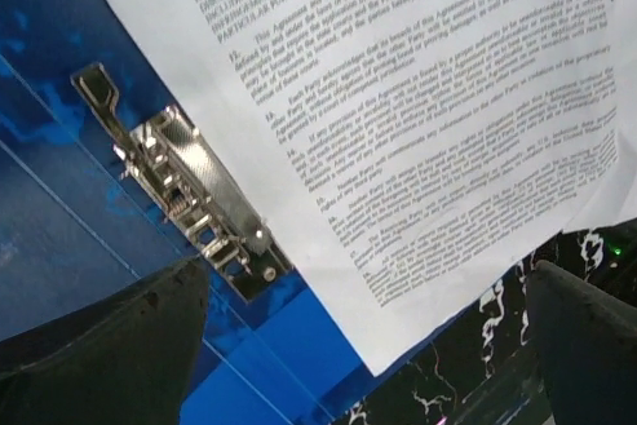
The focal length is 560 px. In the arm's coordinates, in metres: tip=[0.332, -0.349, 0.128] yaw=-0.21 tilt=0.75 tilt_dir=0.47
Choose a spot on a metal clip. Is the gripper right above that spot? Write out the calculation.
Metal clip: pixel (172, 164)
Spot straight below the gripper: (215, 152)
Error right in the picture ≈ -0.017 m
Error up in the picture ≈ -0.001 m
Picture right, in the arm's axes = (cos(yaw), sin(yaw)) = (cos(-0.21), sin(-0.21)) = (0.978, -0.208)
Picture up, in the arm's axes = (-sin(yaw), cos(yaw)) = (0.208, 0.978)
Move = error right × picture right + error up × picture up = -0.017 × (0.978, -0.208) + (-0.001) × (0.208, 0.978) = (-0.017, 0.003) m
New position = tip + move = (0.332, -0.349) + (-0.017, 0.003) = (0.315, -0.346) m
Length of the move = √((-0.017)² + 0.003²) = 0.017 m
Lined up (within 0.02 m)? 0.017 < 0.02, so yes
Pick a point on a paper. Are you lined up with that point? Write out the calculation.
Paper: pixel (393, 35)
Spot straight below the gripper: (215, 152)
Error right in the picture ≈ 0.087 m
Error up in the picture ≈ 0.040 m
Picture right, in the arm's axes = (cos(yaw), sin(yaw)) = (cos(-0.21), sin(-0.21)) = (0.978, -0.208)
Picture up, in the arm's axes = (-sin(yaw), cos(yaw)) = (0.208, 0.978)
Move = error right × picture right + error up × picture up = 0.087 × (0.978, -0.208) + 0.040 × (0.208, 0.978) = (0.093, 0.021) m
New position = tip + move = (0.332, -0.349) + (0.093, 0.021) = (0.425, -0.328) m
Length of the move = √(0.093² + 0.021²) = 0.095 m
Lined up (within 0.02 m)? 0.095 ≥ 0.02, so no
